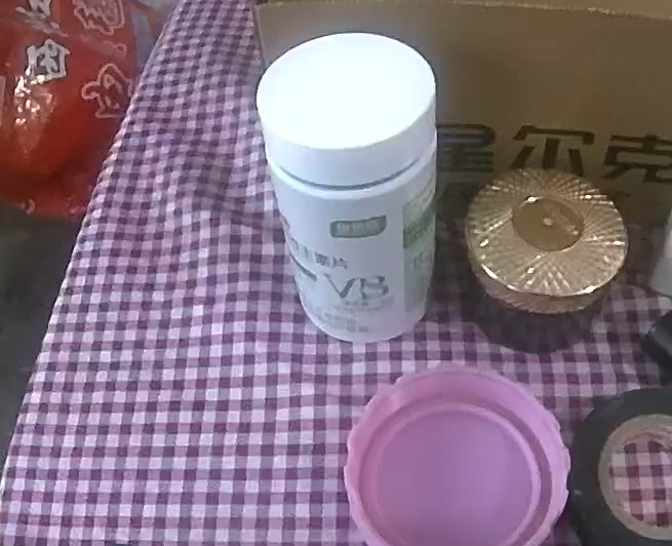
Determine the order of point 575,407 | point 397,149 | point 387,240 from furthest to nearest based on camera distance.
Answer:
point 575,407 → point 387,240 → point 397,149

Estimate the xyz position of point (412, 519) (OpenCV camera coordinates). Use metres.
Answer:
(0.023, 0.076, 0.228)

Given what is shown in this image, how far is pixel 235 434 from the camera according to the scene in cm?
26.0

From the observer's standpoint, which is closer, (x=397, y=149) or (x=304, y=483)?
(x=397, y=149)

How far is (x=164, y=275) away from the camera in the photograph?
0.295 m

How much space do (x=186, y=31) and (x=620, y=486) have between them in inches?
11.82

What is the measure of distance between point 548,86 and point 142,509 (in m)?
0.193

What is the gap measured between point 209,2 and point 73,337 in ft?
0.683

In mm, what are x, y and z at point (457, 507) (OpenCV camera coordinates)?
(37, 73, 230)

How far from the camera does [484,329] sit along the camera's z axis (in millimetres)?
271

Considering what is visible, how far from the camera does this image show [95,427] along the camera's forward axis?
263mm

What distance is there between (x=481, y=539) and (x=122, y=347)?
0.147m

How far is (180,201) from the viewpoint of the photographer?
31.5 centimetres

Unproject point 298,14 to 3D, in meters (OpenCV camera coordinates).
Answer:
(-0.012, -0.075, 0.216)

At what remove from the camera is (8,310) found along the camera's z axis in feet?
2.881

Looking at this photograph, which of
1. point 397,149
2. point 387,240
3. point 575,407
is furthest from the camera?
point 575,407

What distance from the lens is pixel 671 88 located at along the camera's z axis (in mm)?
239

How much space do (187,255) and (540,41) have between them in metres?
0.156

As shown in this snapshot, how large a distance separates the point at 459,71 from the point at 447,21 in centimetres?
2.0

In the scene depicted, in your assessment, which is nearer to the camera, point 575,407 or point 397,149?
point 397,149

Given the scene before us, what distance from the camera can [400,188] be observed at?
0.205 metres

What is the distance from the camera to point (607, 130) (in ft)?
0.840
